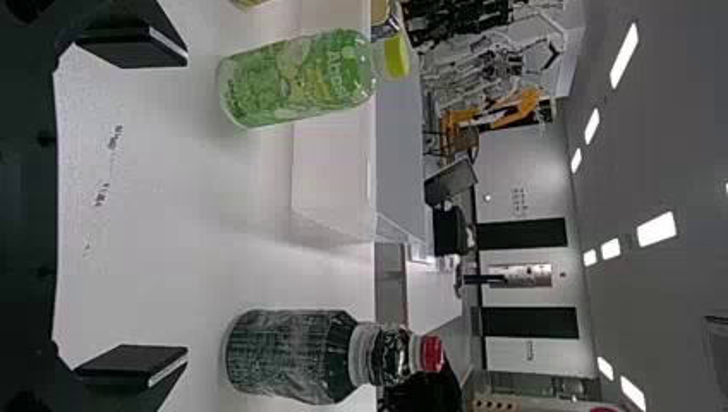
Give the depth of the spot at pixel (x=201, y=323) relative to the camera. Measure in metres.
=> Close to 0.269 metres.
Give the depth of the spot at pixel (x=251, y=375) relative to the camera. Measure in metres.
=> Close to 0.273 metres.
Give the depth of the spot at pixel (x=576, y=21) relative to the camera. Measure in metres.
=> Close to 5.850 metres.
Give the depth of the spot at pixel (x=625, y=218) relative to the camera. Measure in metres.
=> Close to 5.119 metres.
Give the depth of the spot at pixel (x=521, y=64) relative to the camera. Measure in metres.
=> Close to 4.235 metres.
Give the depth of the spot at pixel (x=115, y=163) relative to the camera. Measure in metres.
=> Close to 0.219 metres.
